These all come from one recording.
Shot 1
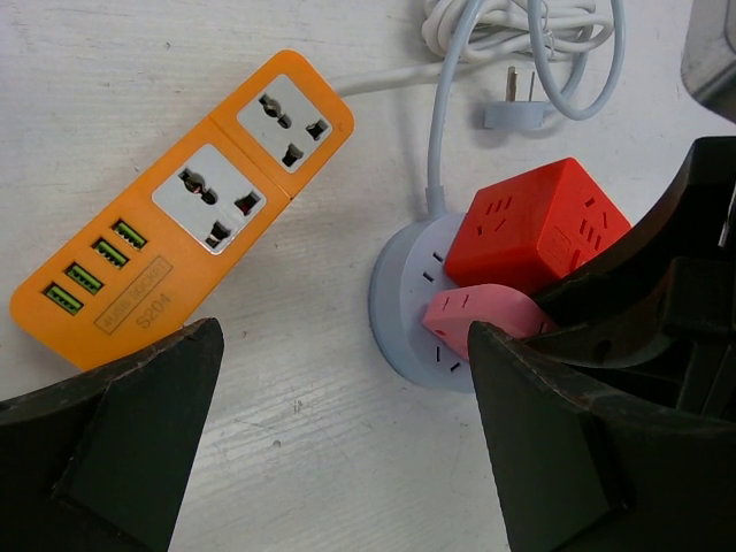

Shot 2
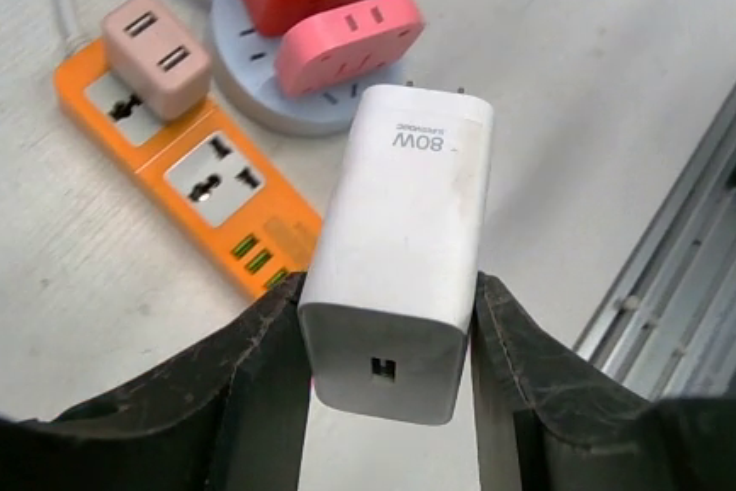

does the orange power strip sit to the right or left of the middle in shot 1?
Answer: Left
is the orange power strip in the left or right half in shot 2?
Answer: Left
